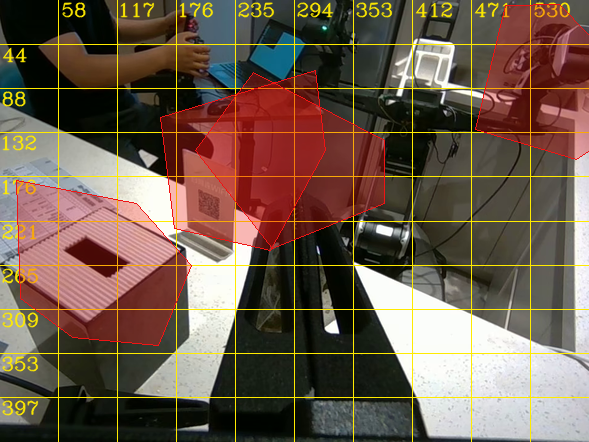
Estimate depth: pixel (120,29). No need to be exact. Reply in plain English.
About 5 feet from the camera.
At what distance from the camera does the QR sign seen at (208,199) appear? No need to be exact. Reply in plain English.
Roughly 2 feet.
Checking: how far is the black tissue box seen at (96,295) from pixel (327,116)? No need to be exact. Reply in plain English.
Roughly 5 feet.
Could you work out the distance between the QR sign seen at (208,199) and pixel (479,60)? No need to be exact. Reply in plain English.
It's about 5 feet.
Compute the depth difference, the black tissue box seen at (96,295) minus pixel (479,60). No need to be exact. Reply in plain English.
About -5 feet.
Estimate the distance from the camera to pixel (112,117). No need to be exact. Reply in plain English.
About 4 feet from the camera.
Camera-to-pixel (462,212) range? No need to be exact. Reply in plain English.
It's roughly 6 feet from the lens.
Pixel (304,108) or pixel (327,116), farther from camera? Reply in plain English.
Pixel (327,116), I'd say.
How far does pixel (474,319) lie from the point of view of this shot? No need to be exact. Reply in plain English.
I'd say 2 feet.
